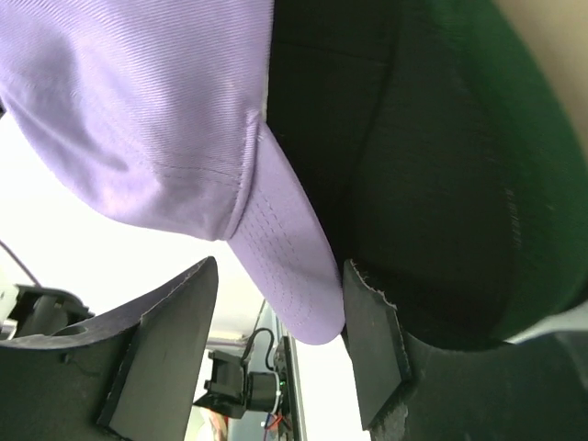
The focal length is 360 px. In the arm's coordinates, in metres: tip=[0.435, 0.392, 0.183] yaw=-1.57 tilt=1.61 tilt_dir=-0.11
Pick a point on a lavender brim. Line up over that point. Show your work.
Lavender brim: pixel (294, 276)
Going straight down, the gripper lands at: (284, 267)
Gap right in the image ≈ -0.005 m, after correcting for the viewing angle (in raw pixels, the point is right of the landing spot)
Gap up in the image ≈ 0.000 m
Image right, in the arm's axes = (cos(yaw), sin(yaw)) = (cos(-1.57), sin(-1.57)) = (0.001, -1.000)
Image up, in the arm's axes = (-sin(yaw), cos(yaw)) = (1.000, 0.001)
Move = gap right × image right + gap up × image up = -0.005 × (0.001, -1.000) + 0.000 × (1.000, 0.001) = (0.000, 0.005) m
Target = tip + move = (0.435, 0.392) + (0.000, 0.005) = (0.435, 0.397) m
Length of the move = √(0.000² + 0.005²) = 0.005 m
Already lined up (within 0.02 m)? 0.005 < 0.02, so yes
